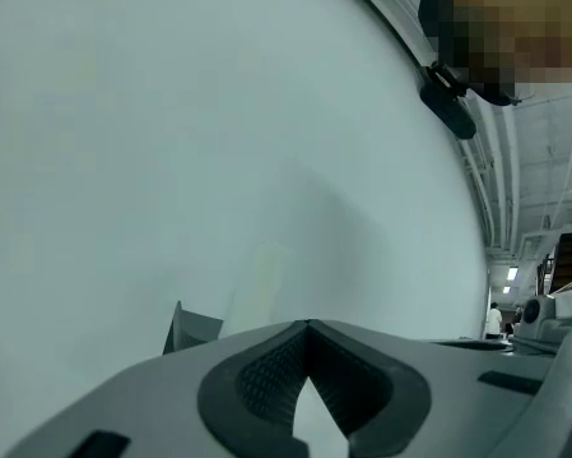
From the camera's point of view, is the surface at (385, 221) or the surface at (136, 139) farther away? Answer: surface at (385, 221)
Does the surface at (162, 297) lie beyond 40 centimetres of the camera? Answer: no
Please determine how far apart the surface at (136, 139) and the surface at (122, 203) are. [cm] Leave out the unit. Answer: 7.5
